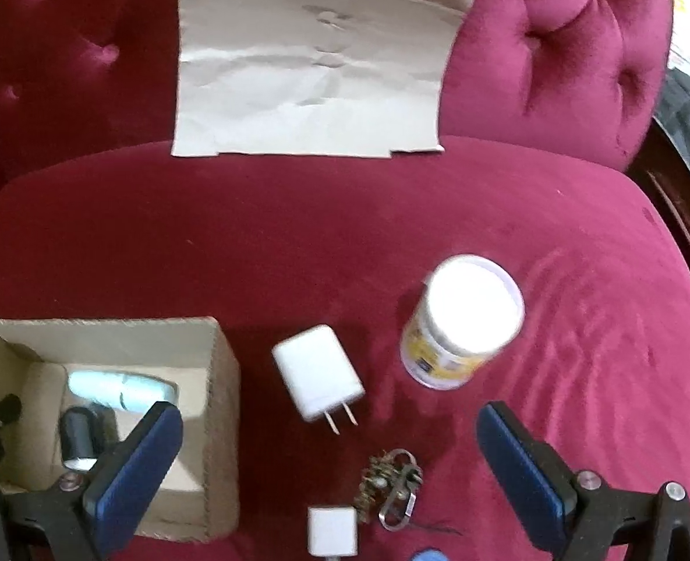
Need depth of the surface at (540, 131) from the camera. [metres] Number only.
0.408
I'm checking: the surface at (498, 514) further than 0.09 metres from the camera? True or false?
true
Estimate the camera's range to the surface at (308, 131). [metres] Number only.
0.365
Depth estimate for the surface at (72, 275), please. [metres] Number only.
0.264
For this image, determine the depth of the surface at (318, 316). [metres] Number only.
0.259
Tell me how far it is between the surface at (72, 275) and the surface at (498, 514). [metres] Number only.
0.402
